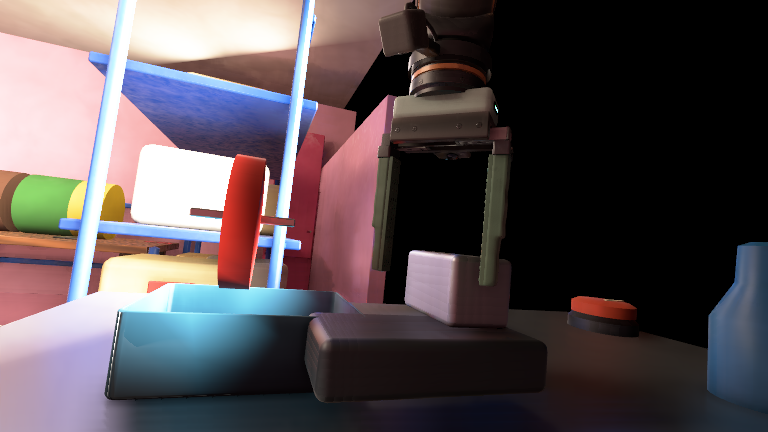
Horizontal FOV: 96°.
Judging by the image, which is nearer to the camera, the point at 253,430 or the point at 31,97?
the point at 253,430

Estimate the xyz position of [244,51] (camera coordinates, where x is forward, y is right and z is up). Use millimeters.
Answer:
(3230, -1295, 1527)

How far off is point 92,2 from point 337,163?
7.549 ft

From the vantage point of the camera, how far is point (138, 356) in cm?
23.7

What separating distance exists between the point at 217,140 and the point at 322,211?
1292mm

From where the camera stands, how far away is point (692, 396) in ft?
1.168

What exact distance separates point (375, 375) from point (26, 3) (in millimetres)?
4296

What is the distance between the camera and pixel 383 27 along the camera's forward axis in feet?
0.734

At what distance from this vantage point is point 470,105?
266mm

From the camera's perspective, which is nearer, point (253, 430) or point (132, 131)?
point (253, 430)

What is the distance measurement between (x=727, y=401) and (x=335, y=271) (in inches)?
79.47

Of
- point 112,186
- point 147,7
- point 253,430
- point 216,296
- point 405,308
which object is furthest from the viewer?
point 147,7

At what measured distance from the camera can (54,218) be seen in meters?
2.244

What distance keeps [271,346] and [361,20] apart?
9.242 ft

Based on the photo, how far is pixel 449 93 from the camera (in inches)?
10.76

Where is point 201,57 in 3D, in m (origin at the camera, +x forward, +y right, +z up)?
(3.428, -1.798, 1.562)

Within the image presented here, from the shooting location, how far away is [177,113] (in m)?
1.521

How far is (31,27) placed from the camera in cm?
318.7

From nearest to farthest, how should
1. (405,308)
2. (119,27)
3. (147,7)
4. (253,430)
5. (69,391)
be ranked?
1. (253,430)
2. (69,391)
3. (405,308)
4. (119,27)
5. (147,7)

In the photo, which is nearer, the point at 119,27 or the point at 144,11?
the point at 119,27

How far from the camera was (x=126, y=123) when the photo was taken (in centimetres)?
296.9

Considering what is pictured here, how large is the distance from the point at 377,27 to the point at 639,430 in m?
2.904

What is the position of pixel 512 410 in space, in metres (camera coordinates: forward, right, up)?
(0.281, 0.104, -0.157)
